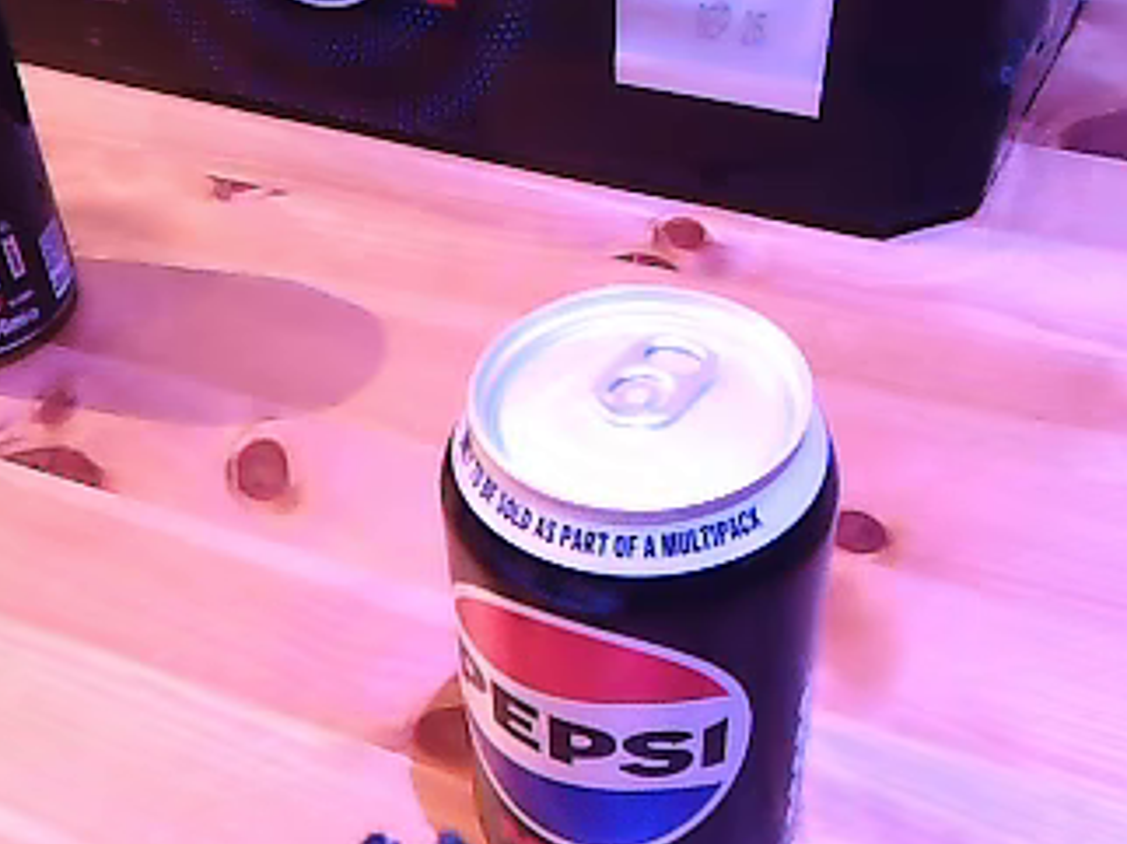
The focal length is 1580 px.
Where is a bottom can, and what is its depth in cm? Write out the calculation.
Position in the image: (638, 474)
Opposite edges: (456, 611), (817, 611)
Apparent size = 817 - 456 = 361 px
Actual size ≈ 5.8 cm
Distance = focal length * actual size / apparent size = 1580 * 5.8 / 361 = 25.4 cm
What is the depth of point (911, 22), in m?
0.417
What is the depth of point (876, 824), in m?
0.323
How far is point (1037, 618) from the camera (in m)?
0.356
